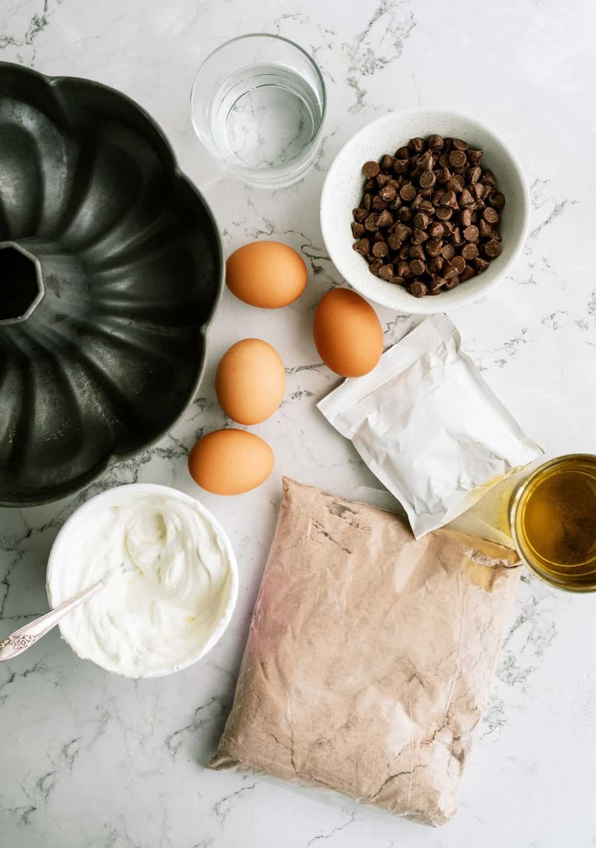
- Quick check: width of the clear drinking glass near x=260, y=108? Report lengths in m. Reply in plain English.
- I'd estimate 0.088 m.
- Quick check: width of the white bowl of sour cream near x=143, y=580? Report lengths in m. Reply in plain English.
- I'd estimate 0.118 m.
- Quick check: width of the white foil packet near x=429, y=426? Report lengths in m. Reply in plain English.
- I'd estimate 0.094 m.
- Quick check: width of the white ceramic bowl near x=352, y=190? Report lengths in m. Reply in plain English.
- I'd estimate 0.129 m.
- Quick check: width of the bowl of chocolate chips near x=425, y=210? Report lengths in m. Reply in plain English.
- I'd estimate 0.129 m.
- What distance is the white bowl of sour cream near x=143, y=580 from the camera at? Report lengths in m. Reply in plain English.
- The white bowl of sour cream near x=143, y=580 sits about 0.599 m away.
- Estimate the real-world distance between the white foil packet near x=429, y=426 and the white ceramic bowl near x=352, y=190. Report lengths in m. Reply in plain English.
- That's roughly 0.158 m.
